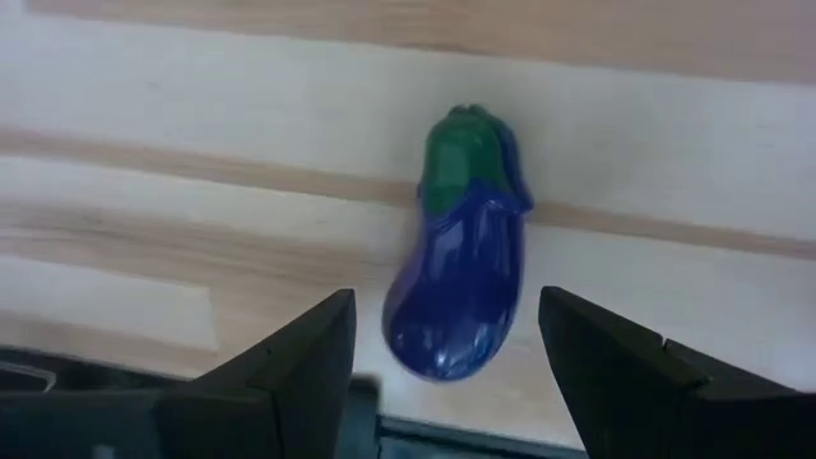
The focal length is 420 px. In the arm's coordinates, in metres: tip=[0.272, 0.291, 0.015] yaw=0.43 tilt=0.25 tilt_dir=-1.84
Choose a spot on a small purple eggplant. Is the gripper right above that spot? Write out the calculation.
Small purple eggplant: pixel (462, 276)
Going straight down, the gripper lands at: (449, 302)
Gap right in the picture: about 0.002 m
Gap up in the picture: about 0.012 m
Picture right, in the arm's axes = (cos(yaw), sin(yaw)) = (cos(0.43), sin(0.43)) = (0.909, 0.417)
Picture up, in the arm's axes = (-sin(yaw), cos(yaw)) = (-0.417, 0.909)
Move = gap right * picture right + gap up * picture up = 0.002 * (0.909, 0.417) + 0.012 * (-0.417, 0.909) = (-0.003, 0.012) m
New position = tip + move = (0.272, 0.291) + (-0.003, 0.012) = (0.269, 0.303) m
Distance to move = sqrt((-0.003)^2 + 0.012^2) = 0.012 m
Lined up (within 0.02 m)? 0.012 < 0.02, so yes
